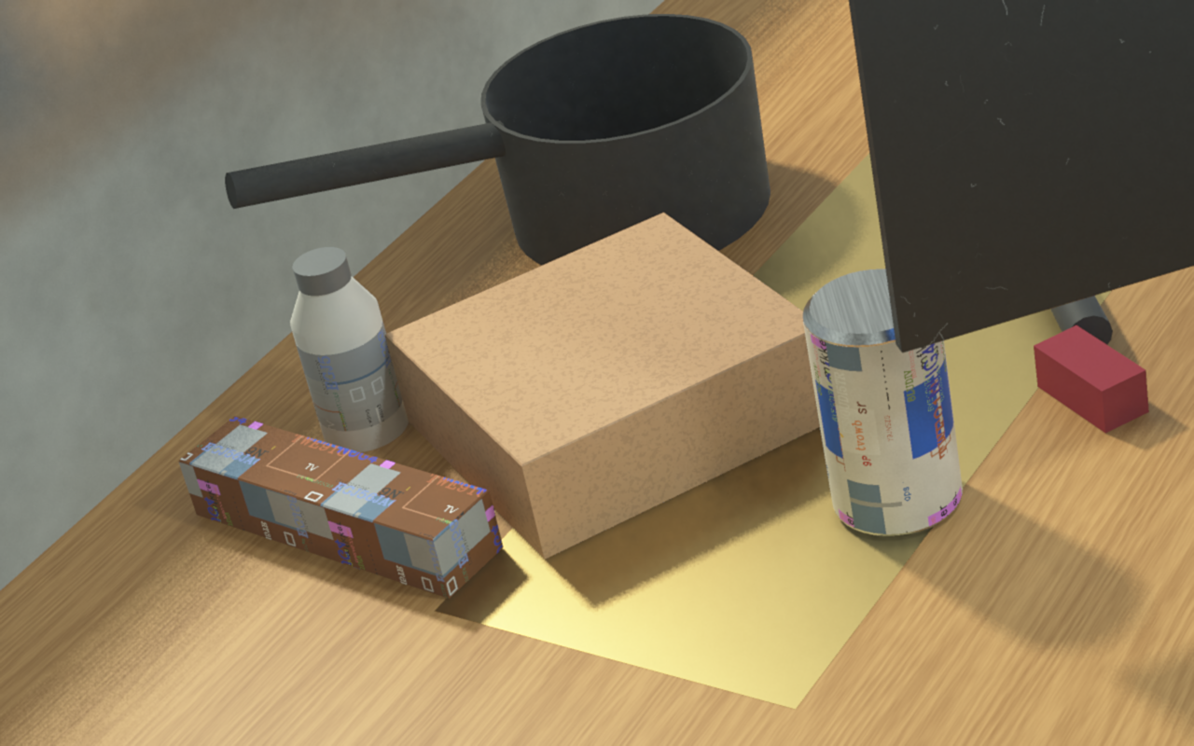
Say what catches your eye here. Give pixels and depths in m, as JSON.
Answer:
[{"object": "pot", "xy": [586, 103], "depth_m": 1.591}, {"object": "box", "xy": [343, 504], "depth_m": 1.261}]

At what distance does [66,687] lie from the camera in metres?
1.239

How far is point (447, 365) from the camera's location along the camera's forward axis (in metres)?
1.315

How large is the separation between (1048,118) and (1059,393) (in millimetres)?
239

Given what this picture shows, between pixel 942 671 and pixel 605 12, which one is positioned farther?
pixel 605 12

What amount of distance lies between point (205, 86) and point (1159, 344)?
692 mm

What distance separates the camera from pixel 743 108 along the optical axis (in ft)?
4.813

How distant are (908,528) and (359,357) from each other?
12.83 inches

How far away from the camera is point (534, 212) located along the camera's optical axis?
1483 millimetres

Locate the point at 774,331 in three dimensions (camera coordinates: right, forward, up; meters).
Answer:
(0.094, 1.284, 0.022)

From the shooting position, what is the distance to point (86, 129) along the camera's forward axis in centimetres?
157.3

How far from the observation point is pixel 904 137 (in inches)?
42.17

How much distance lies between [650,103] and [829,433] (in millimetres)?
454

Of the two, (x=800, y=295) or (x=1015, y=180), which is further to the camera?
(x=800, y=295)

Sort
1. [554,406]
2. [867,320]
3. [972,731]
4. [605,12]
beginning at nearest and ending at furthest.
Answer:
1. [972,731]
2. [867,320]
3. [554,406]
4. [605,12]

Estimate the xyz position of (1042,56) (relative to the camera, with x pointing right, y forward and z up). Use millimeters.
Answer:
(196, 1068, 139)

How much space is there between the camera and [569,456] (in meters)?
1.234

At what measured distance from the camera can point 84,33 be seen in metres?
1.559
